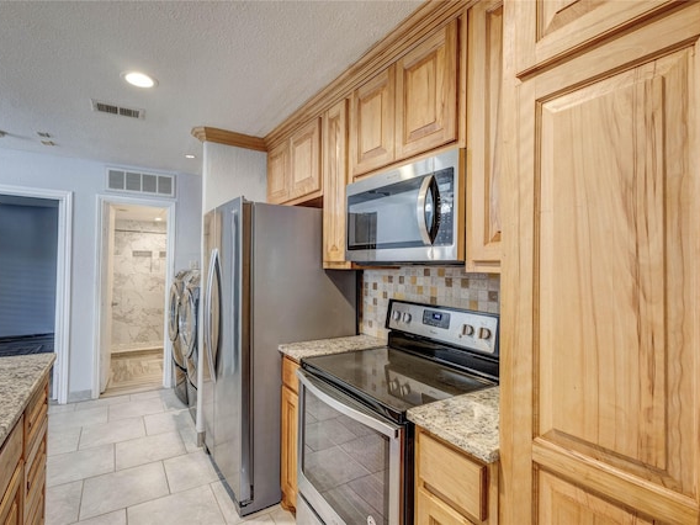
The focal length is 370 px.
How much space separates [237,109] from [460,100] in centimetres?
154

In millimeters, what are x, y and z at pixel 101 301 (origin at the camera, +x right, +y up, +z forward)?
(-2511, -392, 3609)

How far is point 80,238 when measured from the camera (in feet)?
11.6

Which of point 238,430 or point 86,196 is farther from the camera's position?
point 86,196

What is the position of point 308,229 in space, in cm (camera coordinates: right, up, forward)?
(-25, 19, 215)

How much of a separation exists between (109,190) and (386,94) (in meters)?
3.24

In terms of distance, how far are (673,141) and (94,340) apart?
14.4 feet

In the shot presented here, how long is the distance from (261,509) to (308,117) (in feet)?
7.60

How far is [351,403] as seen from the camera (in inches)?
55.3

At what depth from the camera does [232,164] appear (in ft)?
9.11

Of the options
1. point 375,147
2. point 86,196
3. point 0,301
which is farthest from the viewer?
point 0,301

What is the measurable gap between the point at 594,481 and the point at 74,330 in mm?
4234

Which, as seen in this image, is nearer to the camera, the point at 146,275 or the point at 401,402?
the point at 401,402

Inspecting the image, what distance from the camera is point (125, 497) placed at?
210 centimetres

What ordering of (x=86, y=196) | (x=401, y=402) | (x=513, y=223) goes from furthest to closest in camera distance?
(x=86, y=196)
(x=401, y=402)
(x=513, y=223)

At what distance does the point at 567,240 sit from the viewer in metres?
0.80

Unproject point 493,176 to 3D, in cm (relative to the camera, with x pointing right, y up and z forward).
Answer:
(47, 28, 123)

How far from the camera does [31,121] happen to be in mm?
2552

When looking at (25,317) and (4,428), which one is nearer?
(4,428)

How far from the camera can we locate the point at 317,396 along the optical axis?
1.59m

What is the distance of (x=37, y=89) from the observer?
2068mm

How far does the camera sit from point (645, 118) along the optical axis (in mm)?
692

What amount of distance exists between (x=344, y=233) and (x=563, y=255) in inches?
49.6
